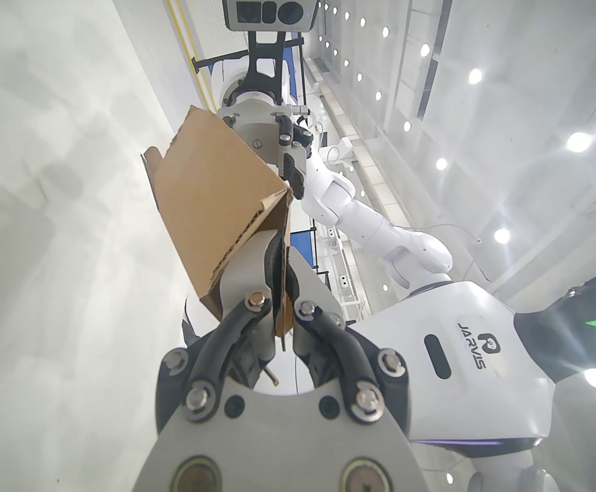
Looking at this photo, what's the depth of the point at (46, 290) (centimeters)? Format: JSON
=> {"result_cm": 19.4}
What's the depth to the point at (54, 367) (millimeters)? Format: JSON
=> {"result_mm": 188}
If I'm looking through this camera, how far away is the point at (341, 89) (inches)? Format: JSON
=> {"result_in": 241.3}
